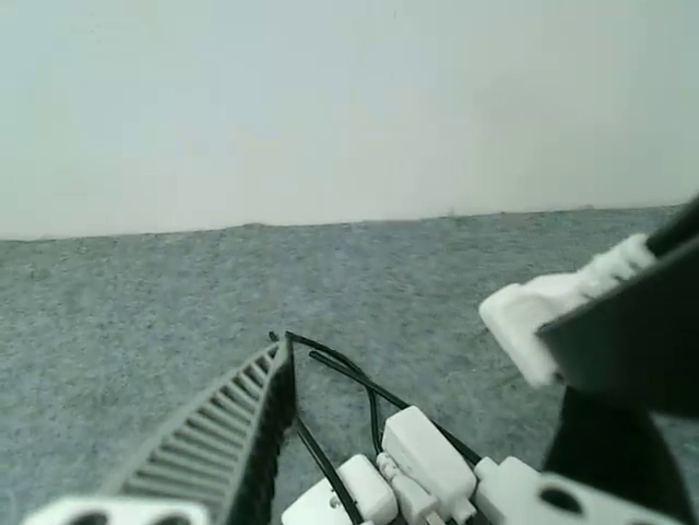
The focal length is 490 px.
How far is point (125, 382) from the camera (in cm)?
28.4
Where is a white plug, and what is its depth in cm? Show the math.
Location: (413, 442)
Endpoints: (415, 480), (453, 448)
Size in pixels = √((453 - 415)² + (480 - 448)²) = 50 px
True size ≈ 2.3 cm
Depth = focal length × true size / size in pixels = 490 × 2.3 / 50 = 22.5 cm
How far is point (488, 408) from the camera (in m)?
0.268
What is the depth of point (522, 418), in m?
0.263
